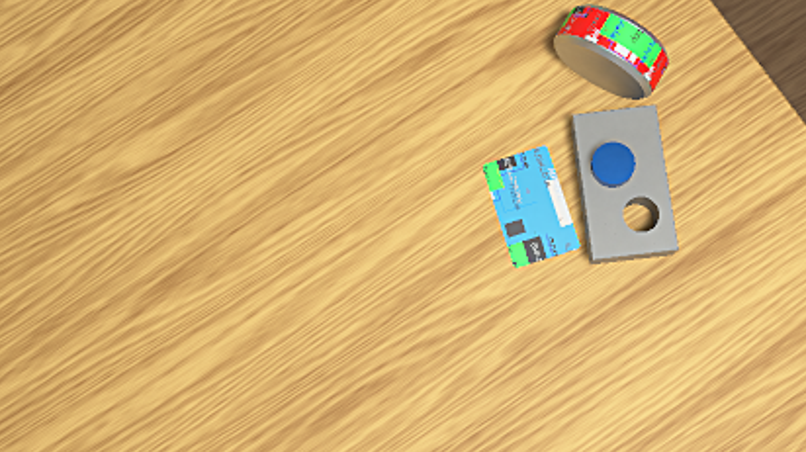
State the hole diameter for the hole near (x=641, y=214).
0.027 meters
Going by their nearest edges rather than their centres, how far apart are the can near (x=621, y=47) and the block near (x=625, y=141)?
0.006 meters
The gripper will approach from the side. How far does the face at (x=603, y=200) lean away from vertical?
90°
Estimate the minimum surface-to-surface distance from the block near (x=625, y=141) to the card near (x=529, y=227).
0.006 meters
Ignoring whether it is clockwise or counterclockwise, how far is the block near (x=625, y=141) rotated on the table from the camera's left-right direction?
84°
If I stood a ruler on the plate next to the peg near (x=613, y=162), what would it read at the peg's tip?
0.015 meters
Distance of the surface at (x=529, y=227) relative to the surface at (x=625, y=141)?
0.101 meters
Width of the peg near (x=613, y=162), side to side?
0.032 meters
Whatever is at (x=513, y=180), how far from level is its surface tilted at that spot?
0°
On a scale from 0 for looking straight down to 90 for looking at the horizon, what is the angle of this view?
11°
